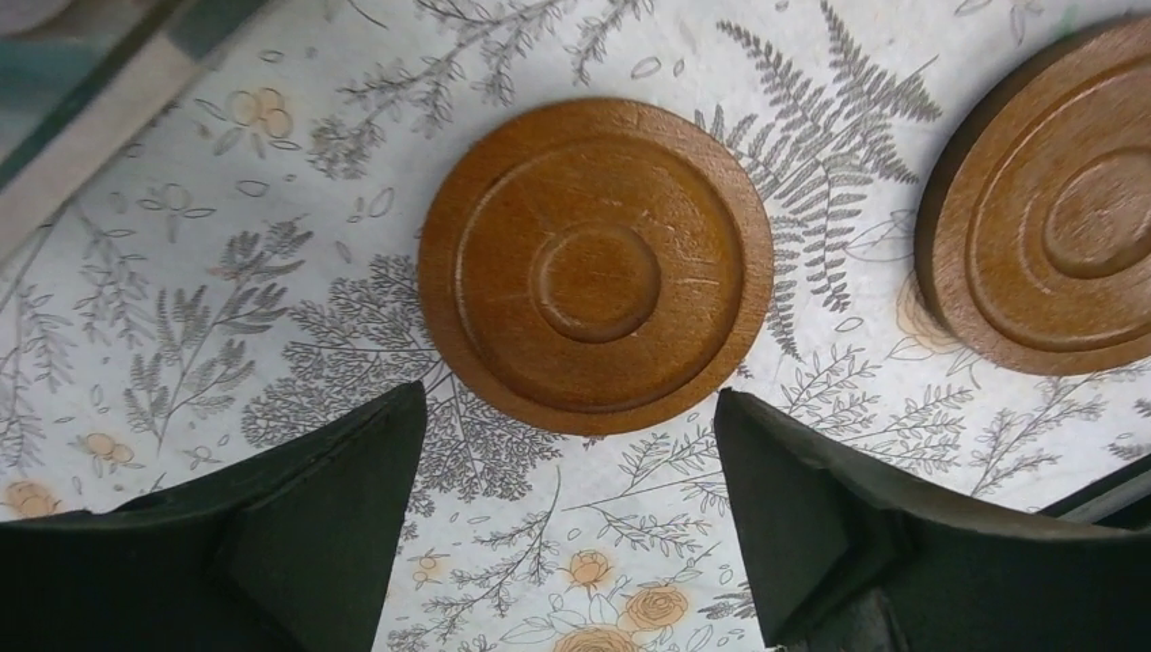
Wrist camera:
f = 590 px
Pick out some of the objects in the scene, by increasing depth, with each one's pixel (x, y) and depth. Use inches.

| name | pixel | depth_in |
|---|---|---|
| round wooden coaster | [1033, 246] | 7.1 |
| round wooden coaster | [589, 266] | 7.1 |

